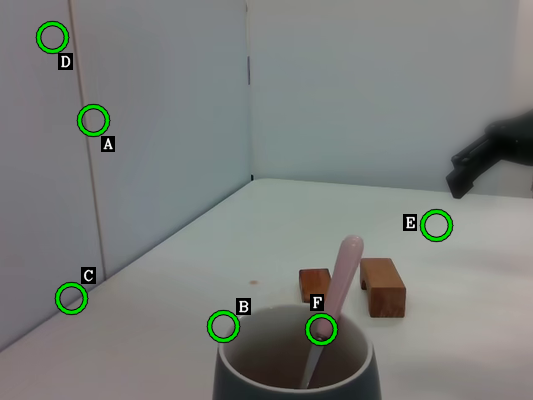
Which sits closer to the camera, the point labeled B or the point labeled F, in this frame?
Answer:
the point labeled F
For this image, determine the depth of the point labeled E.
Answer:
63.2 cm
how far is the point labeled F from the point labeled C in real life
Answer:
29.8 cm
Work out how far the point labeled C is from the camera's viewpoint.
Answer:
48.3 cm
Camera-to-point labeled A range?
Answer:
48.7 cm
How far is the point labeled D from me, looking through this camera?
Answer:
43.1 cm
